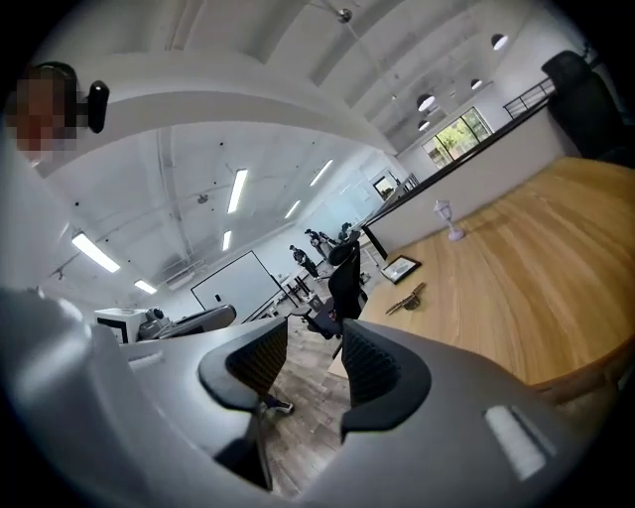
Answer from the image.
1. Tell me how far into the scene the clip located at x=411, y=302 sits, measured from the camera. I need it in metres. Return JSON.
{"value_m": 0.44}
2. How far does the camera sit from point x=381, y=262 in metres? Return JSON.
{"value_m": 2.85}
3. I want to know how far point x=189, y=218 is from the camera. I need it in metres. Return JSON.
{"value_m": 3.04}
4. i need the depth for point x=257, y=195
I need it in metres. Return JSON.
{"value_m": 4.57}
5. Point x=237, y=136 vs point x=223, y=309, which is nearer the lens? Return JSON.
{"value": "point x=223, y=309"}
